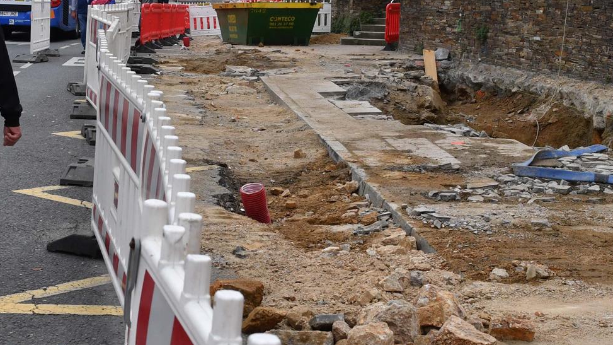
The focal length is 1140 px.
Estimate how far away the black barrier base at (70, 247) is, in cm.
760.9
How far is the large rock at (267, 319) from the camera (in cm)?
570.7
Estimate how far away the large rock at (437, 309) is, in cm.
572.3
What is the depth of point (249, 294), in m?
6.137
